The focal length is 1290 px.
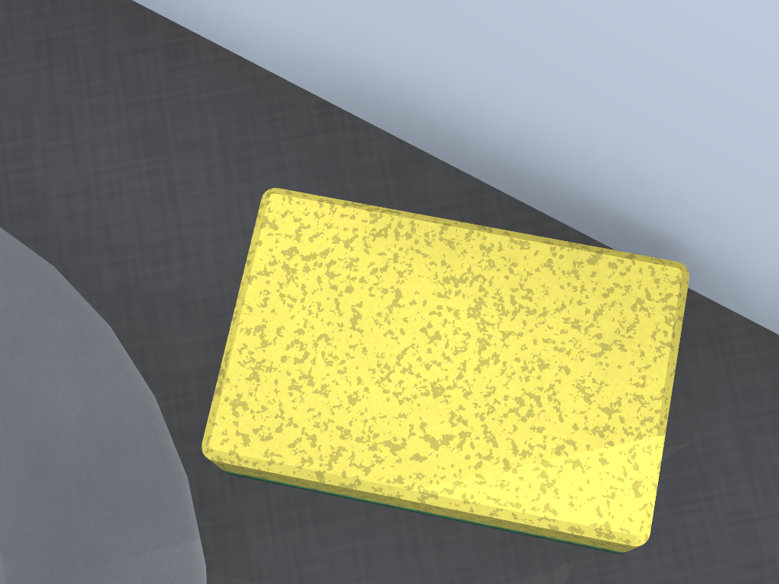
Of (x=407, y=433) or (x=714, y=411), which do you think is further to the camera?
(x=714, y=411)

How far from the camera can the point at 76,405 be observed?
283 millimetres

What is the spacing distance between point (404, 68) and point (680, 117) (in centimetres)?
6.8

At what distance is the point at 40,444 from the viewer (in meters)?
0.285

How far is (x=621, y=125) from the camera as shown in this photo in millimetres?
241

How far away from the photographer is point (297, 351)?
0.891ft

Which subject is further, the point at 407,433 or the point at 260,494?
the point at 260,494

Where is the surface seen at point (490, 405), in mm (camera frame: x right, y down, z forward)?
(21, 24, 267)

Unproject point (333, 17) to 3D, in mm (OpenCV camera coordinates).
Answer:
(-12, -57, 267)

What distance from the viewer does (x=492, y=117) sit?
0.270 meters

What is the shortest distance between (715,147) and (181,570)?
0.137m

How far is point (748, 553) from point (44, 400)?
0.159m

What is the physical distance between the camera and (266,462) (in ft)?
0.874

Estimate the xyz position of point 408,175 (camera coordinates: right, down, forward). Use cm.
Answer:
(0.5, -2.8, 31.0)

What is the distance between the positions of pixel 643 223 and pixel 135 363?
4.74 inches

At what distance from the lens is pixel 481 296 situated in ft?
0.897

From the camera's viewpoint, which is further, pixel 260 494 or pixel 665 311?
pixel 260 494

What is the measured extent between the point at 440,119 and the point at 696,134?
0.243 ft

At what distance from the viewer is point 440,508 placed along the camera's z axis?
267 millimetres

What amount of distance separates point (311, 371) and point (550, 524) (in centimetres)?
5.8

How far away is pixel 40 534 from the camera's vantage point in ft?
0.930
